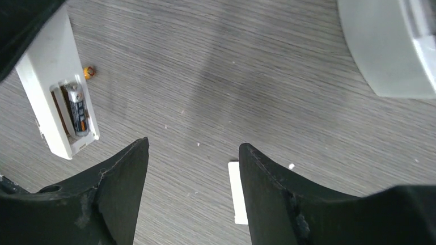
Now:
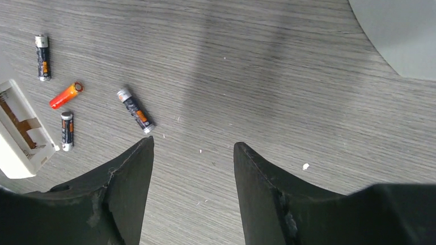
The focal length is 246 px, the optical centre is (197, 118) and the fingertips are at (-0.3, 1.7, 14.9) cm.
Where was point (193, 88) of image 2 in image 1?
[201, 85]
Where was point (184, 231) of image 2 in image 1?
[169, 222]
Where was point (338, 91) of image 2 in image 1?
[326, 102]
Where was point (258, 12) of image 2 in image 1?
[267, 27]
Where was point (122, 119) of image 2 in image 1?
[128, 107]
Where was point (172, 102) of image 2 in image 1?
[179, 96]
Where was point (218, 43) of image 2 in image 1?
[229, 49]
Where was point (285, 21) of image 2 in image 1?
[289, 38]
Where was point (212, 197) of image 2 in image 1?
[202, 190]
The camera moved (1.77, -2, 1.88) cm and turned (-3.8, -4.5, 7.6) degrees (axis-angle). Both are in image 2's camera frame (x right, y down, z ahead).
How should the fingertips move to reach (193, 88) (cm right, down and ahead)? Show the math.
Same point in image 1: (201, 85)
Lens distortion: small
Without the rotation = (201, 85) rotated by (3.8, 4.5, -7.6) degrees = (215, 67)
Parallax in x = 215 − 193 = 22 px
Pixels from centre = 215 − 197 = 18 px
Depth = (focal length × move right − pixels from centre × move ahead) ÷ parallax = (246 × 1.77 − 18 × 1.88) ÷ 22 = (435.42 − 33.84) ÷ 22 = 401.58 ÷ 22 = 18.3 cm
Right of the camera = (x − centre x) × depth ÷ focal length = (193 − 197) × 18.3 ÷ 246 = -0.3 cm
Down from the camera = (y − centre y) × depth ÷ focal length = (88 − 118) × 18.3 ÷ 246 = -2.2 cm
Offset = (right, down, depth) − fingertips = (-0.3, -2.2, 18.3) − (-0.3, 1.7, 14.9) = (0.0, -3.9, 3.4) cm
Between the fingers? no
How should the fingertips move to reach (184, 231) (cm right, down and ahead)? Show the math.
Same point in image 1: (169, 222)
Lens distortion: small
Without the rotation = (169, 222) rotated by (3.8, 4.5, -7.6) degrees = (201, 204)
Parallax in y = 204 − 231 = -27 px
Pixels from centre = 204 − 118 = 86 px
Depth = (focal length × move down − pixels from centre × move ahead) ÷ parallax = (246 × (-2) − 86 × 1.88) ÷ (-27) = (-492 − 161.68) ÷ (-27) = -653.68 ÷ (-27) = 24.2 cm
Right of the camera = (x − centre x) × depth ÷ focal length = (184 − 197) × 24.2 ÷ 246 = -1.3 cm
Down from the camera = (y − centre y) × depth ÷ focal length = (231 − 118) × 24.2 ÷ 246 = 11.1 cm
Offset = (right, down, depth) − fingertips = (-1.3, 11.1, 24.2) − (-0.3, 1.7, 14.9) = (-1.0, 9.4, 9.3) cm
Between the fingers? no
